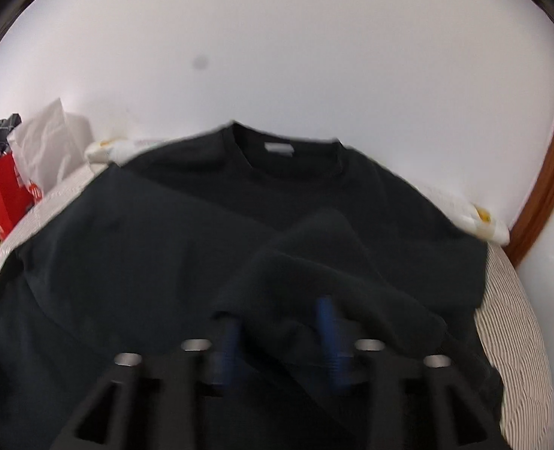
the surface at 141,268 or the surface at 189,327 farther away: The surface at 141,268.
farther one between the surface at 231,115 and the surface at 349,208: The surface at 231,115.
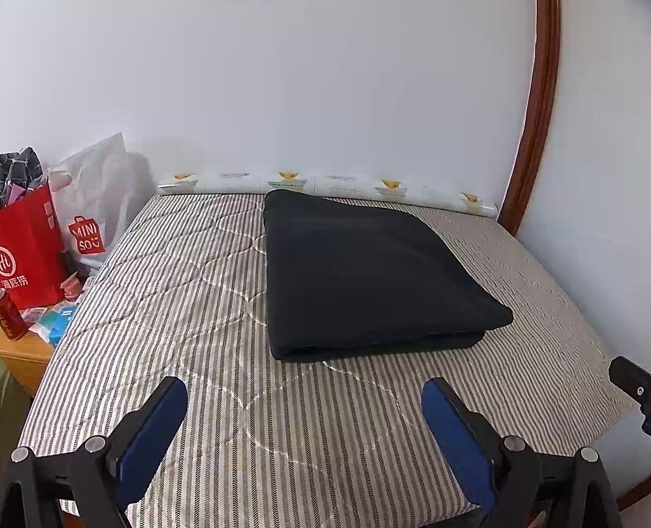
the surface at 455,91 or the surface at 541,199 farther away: The surface at 541,199.
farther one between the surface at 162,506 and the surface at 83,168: The surface at 83,168.
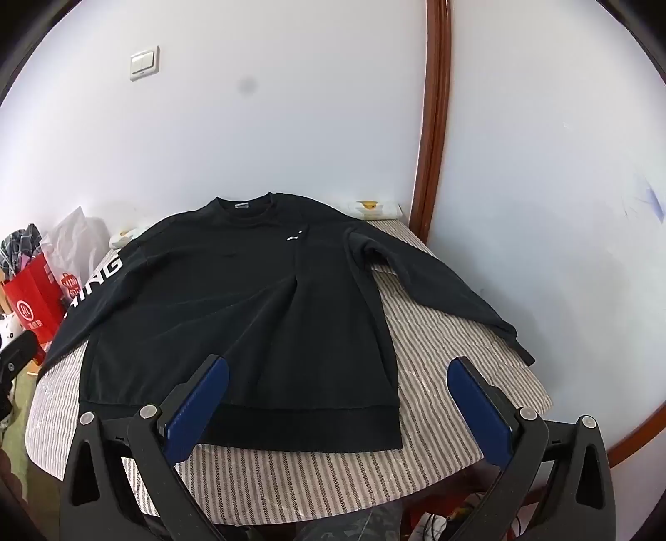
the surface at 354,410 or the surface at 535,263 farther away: The surface at 535,263.
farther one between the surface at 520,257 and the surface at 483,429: The surface at 520,257.
